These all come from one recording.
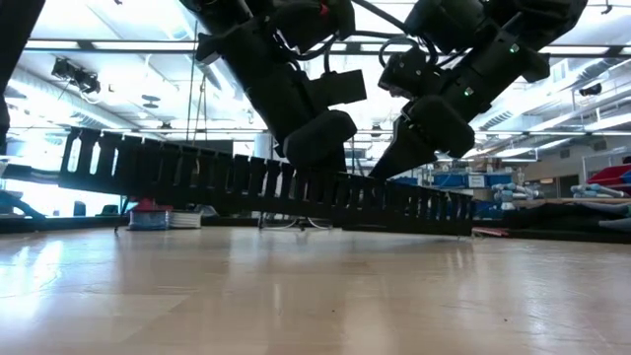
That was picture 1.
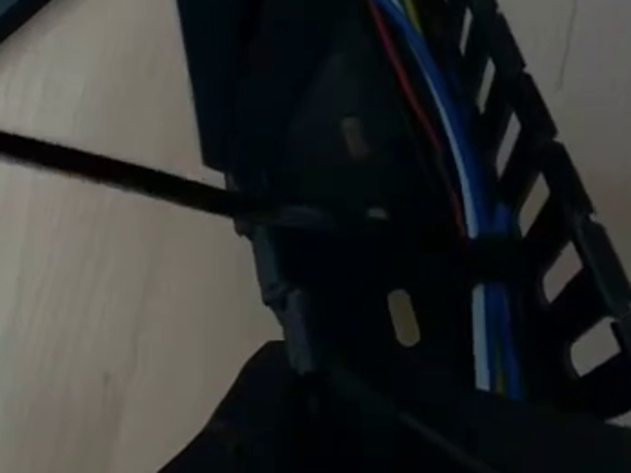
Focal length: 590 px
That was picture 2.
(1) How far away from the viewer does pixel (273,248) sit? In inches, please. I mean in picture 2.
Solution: 4.3 in
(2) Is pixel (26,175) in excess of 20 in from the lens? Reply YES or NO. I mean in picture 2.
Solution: NO
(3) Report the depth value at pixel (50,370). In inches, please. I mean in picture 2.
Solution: 6.6 in
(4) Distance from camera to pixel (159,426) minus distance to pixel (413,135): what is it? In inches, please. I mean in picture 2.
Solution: 1.0 in
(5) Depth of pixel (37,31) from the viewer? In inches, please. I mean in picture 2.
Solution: 8.4 in
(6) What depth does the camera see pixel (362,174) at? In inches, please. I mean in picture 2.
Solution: 4.9 in
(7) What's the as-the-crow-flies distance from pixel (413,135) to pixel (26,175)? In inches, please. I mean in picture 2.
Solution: 5.3 in
